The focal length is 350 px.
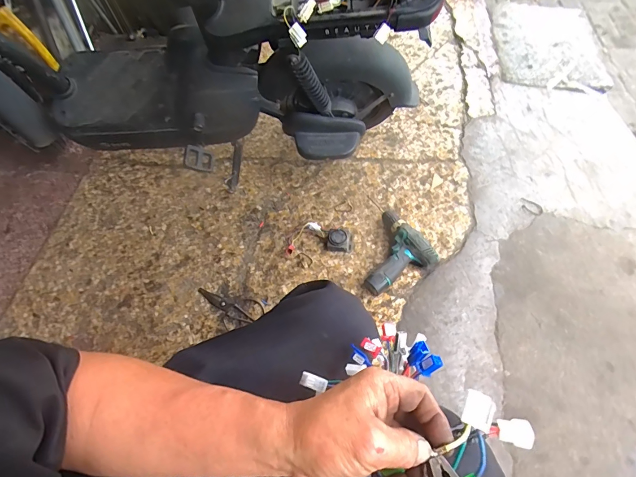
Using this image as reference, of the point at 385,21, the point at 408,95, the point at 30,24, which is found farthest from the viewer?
the point at 30,24

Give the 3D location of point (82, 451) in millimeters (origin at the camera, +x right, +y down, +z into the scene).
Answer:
(-180, 163, 266)

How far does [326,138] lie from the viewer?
0.909 m

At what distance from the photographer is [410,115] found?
3.799 ft

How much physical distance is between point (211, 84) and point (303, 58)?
0.281 metres

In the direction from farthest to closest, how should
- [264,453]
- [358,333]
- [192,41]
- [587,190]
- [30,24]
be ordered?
[30,24], [587,190], [192,41], [358,333], [264,453]

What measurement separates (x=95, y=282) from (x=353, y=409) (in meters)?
0.906

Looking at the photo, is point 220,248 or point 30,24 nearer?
point 220,248

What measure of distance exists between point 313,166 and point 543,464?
35.27 inches

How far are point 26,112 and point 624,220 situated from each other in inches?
65.43

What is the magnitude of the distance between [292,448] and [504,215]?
2.992ft

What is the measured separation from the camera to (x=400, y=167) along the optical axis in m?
1.048

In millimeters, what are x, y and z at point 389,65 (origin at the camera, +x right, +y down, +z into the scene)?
(175, -420, 845)

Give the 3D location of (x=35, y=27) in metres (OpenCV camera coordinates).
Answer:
(-1.070, -0.799, 1.316)

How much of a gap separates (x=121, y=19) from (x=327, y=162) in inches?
47.20

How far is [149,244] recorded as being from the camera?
0.959m

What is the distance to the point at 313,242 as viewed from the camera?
3.077 feet

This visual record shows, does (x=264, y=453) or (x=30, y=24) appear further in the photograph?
(x=30, y=24)

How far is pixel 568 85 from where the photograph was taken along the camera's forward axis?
121.5 cm

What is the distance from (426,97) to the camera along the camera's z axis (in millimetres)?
1182

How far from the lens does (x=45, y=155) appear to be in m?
1.131

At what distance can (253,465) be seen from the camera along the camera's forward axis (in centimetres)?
25.7

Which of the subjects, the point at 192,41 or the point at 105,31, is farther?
the point at 105,31
